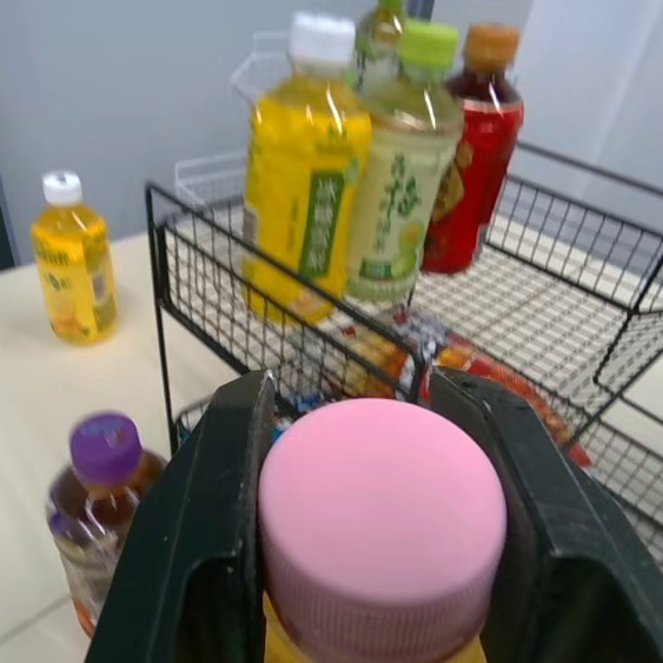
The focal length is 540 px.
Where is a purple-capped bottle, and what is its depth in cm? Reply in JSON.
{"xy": [95, 496], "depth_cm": 24.2}
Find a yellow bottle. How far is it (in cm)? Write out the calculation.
Pixel: (71, 235)
Edge pixels: (60, 172), (84, 343)
Apparent span = sqrt((84 - 60)**2 + (343 - 172)**2) = 173 px
Real span ~ 15.3 cm
Distance = focal length * real span / apparent span = 540 * 15.3 / 173 = 47.8 cm
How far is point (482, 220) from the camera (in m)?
0.362
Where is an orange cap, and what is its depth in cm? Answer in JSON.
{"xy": [491, 42], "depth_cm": 30.3}
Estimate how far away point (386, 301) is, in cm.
33.9
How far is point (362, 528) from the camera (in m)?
0.063
